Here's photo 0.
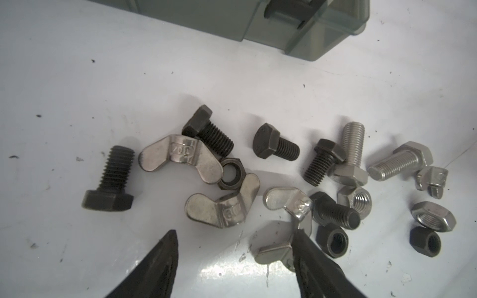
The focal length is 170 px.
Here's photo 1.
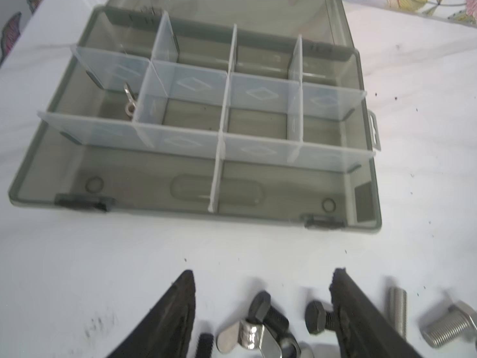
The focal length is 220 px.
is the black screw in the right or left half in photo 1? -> right
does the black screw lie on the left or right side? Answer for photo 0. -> left
